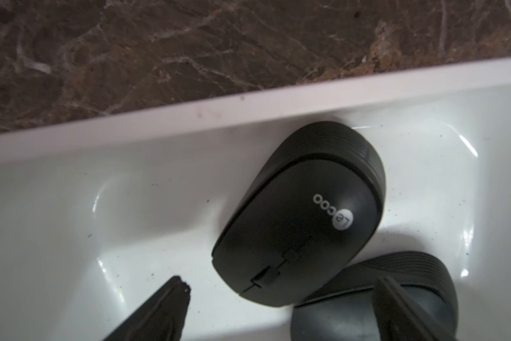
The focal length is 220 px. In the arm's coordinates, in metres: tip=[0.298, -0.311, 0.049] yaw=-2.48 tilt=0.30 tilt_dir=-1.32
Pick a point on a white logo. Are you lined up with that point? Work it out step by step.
White logo: at (341, 216)
Where the gripper would land: (273, 245)
Offset right in the image ≈ 0.024 m
Offset up in the image ≈ 0.031 m
Image right, in the arm's axes = (cos(yaw), sin(yaw)) = (cos(-2.48), sin(-2.48)) = (-0.789, -0.614)
Image up, in the arm's axes = (-sin(yaw), cos(yaw)) = (0.614, -0.789)
Move = offset right × image right + offset up × image up = 0.024 × (-0.789, -0.614) + 0.031 × (0.614, -0.789) = (0.000, -0.039) m
New position = tip + move = (0.298, -0.311) + (0.000, -0.039) = (0.298, -0.350) m
Length of the move = √(0.000² + (-0.039)²) = 0.039 m
Lined up (within 0.02 m)? 0.039 ≥ 0.02, so no
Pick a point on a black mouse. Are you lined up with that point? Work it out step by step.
Black mouse: at (334, 331)
Where the gripper would land: (273, 245)
Offset right in the image ≈ 0.029 m
Offset up in the image ≈ -0.034 m
Image right, in the arm's axes = (cos(yaw), sin(yaw)) = (cos(-2.48), sin(-2.48)) = (-0.789, -0.614)
Image up, in the arm's axes = (-sin(yaw), cos(yaw)) = (0.614, -0.789)
Move = offset right × image right + offset up × image up = 0.029 × (-0.789, -0.614) + (-0.034) × (0.614, -0.789) = (-0.044, 0.009) m
New position = tip + move = (0.298, -0.311) + (-0.044, 0.009) = (0.254, -0.302) m
Length of the move = √((-0.044)² + 0.009²) = 0.045 m
Lined up (within 0.02 m)? 0.045 ≥ 0.02, so no
